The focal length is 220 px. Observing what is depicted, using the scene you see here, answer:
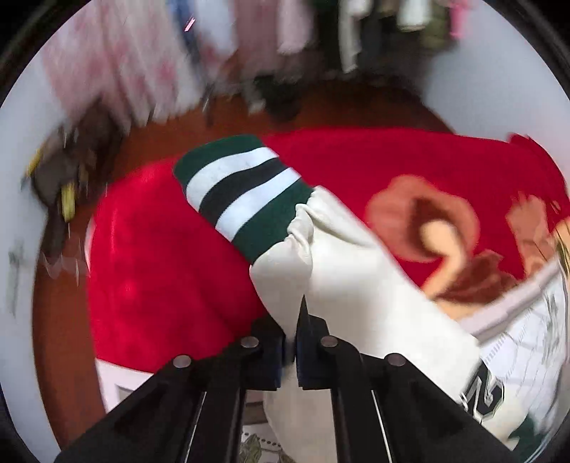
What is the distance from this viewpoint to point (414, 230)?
0.193m

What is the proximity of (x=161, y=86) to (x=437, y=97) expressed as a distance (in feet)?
5.341

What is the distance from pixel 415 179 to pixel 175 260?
270 millimetres

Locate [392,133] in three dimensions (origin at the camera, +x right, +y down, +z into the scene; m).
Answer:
(0.148, -0.145, 0.252)

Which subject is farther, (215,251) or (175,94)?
(175,94)

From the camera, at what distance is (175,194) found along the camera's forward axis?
0.677 ft

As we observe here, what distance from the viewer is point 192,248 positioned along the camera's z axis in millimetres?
182

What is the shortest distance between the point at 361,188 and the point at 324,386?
0.189m

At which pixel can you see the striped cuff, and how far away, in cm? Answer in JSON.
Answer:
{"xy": [246, 192], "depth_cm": 13.5}

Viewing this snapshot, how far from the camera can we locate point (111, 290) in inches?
6.25

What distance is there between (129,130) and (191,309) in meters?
1.514

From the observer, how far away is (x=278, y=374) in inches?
2.67

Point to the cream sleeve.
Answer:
(342, 271)

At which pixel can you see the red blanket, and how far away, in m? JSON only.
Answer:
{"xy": [160, 271], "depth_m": 0.172}

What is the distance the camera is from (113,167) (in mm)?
900

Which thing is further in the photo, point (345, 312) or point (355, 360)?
point (345, 312)

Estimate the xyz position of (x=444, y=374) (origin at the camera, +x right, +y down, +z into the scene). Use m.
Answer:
(0.141, 0.120, 0.127)

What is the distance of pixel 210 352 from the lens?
144mm

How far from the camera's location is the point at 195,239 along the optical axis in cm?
18.6

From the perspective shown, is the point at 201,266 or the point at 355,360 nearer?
the point at 355,360
